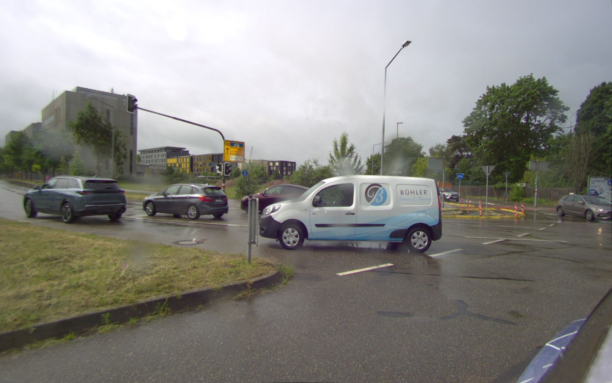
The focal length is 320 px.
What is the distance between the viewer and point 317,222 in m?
7.52

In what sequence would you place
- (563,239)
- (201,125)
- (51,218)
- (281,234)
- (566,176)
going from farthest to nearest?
(566,176) → (201,125) → (51,218) → (563,239) → (281,234)

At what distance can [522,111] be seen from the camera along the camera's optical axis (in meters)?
53.7

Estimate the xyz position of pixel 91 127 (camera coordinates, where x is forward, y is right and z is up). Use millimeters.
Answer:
(38231, -25411, 7059)

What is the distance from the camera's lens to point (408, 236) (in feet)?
25.1

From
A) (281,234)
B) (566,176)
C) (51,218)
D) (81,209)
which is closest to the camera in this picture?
(281,234)

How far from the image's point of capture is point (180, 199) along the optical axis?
45.9 ft

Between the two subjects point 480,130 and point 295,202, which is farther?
point 480,130

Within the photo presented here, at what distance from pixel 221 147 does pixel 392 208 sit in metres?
17.6

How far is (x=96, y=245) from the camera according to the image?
639 centimetres

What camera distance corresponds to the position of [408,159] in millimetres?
77110

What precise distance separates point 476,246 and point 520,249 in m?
0.96

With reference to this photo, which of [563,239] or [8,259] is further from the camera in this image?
[563,239]

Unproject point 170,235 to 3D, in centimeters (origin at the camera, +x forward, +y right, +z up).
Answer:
(919, -381, -133)

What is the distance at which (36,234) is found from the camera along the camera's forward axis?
298 inches

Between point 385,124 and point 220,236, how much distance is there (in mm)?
15822

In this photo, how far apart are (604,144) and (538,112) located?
25081mm

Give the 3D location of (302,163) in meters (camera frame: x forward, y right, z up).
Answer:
(29.78, 0.05, 2.16)

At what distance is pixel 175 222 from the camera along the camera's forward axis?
12269 mm

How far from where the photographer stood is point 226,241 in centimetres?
835

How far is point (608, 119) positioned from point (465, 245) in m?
42.5

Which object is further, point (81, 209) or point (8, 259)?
point (81, 209)

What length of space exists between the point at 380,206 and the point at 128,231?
25.1 feet
